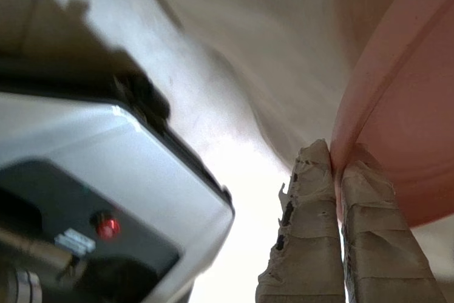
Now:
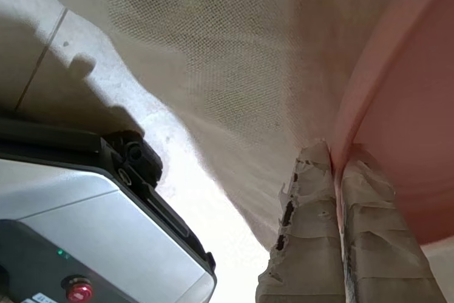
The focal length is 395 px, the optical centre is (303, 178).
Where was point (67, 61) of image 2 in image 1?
[62, 1]
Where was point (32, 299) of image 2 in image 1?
[64, 234]
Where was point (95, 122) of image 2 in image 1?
[98, 65]
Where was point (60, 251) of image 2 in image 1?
[87, 187]
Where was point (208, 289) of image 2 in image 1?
[227, 221]
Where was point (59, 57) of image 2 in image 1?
out of view
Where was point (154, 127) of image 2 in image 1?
[156, 67]
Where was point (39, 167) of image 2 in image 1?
[58, 103]
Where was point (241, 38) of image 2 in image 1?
out of view
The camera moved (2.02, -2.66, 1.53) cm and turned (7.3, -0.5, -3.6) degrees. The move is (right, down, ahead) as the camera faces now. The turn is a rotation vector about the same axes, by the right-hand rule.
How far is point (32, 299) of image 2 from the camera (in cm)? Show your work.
In image 1: (64, 234)
Lens distortion: too large to triangulate
Estimated depth ≈ 43.1 cm
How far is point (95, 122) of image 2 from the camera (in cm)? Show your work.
In image 1: (98, 65)
Lens distortion: small
Corrected for the turn = (98, 65) rotated by (-7.3, 0.5, 3.6) degrees = (114, 106)
Shift in x = 114 − 95 = 19 px
Pixels from centre = 114 − 303 = -189 px
Depth = (focal length × move right − pixels from centre × move ahead) ÷ shift = (395 × 2.02 − (-189) × 1.53) ÷ 19 = (797.9 − (-289.17)) ÷ 19 = 1087.07 ÷ 19 = 57.2 cm
